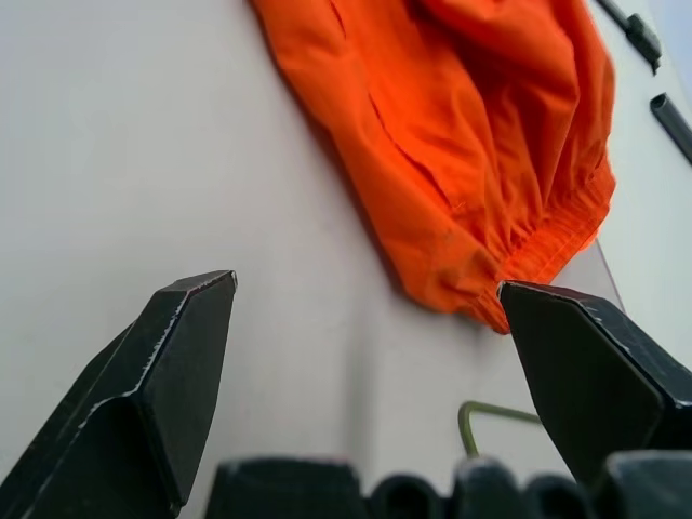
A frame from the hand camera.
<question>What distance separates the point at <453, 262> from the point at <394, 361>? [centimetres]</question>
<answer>4.9 cm</answer>
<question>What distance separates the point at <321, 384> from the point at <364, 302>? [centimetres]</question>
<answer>4.0 cm</answer>
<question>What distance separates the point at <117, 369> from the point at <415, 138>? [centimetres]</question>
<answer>18.4 cm</answer>
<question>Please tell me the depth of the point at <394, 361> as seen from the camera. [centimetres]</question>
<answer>18.0 cm</answer>
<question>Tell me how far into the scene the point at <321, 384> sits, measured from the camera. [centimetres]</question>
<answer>15.7 cm</answer>
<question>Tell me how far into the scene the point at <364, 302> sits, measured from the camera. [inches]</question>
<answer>7.1 in</answer>
